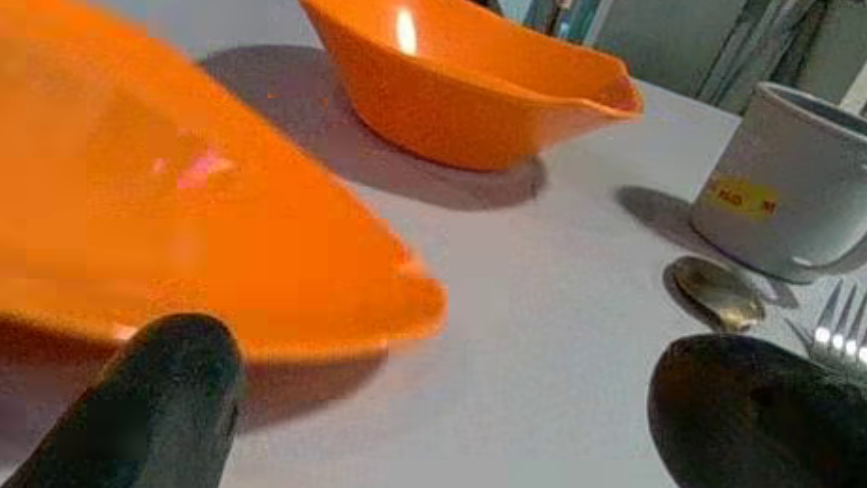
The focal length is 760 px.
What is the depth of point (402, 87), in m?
0.318
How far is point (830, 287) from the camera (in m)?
0.394
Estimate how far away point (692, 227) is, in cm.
40.7
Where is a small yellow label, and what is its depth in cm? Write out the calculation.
Position in the image: (747, 196)
Opposite edges: (707, 183), (776, 209)
Size in pixels = sqrt((776 - 707)^2 + (209 - 183)^2) = 74 px
Real size ≈ 3.8 cm
Depth = focal length * real size / size in pixels = 760 * 3.8 / 74 = 39.0 cm
